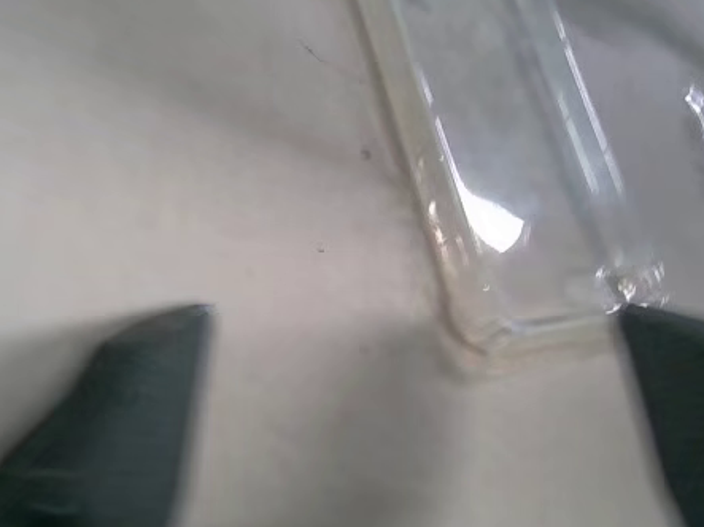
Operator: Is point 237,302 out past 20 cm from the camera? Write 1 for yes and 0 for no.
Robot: 0
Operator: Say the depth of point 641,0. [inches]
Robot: 8.3 in
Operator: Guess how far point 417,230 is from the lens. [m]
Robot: 0.128 m
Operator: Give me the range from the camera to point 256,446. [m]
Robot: 0.093 m
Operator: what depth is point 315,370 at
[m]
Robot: 0.104 m
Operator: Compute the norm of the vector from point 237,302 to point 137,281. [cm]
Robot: 1.6 cm
